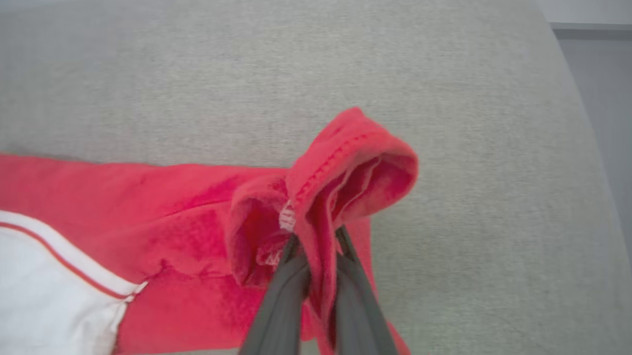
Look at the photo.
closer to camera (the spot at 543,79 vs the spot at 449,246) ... the spot at 449,246
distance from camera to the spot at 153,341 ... 6.0 in
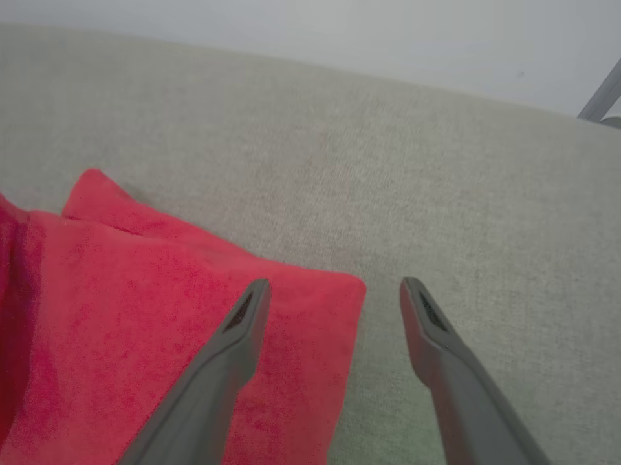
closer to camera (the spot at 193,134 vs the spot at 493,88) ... the spot at 193,134
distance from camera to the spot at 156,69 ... 12.4 in
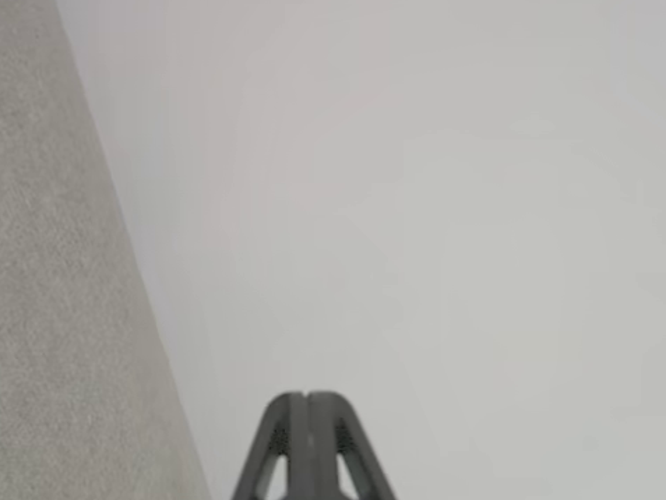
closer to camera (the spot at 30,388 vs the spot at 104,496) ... the spot at 30,388
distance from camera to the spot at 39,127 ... 12.8 in
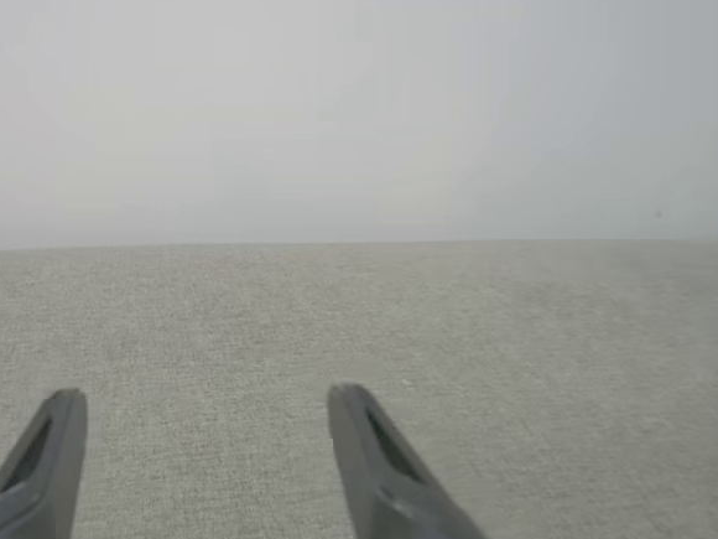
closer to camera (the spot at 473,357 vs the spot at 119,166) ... the spot at 473,357
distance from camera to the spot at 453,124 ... 24.6 in
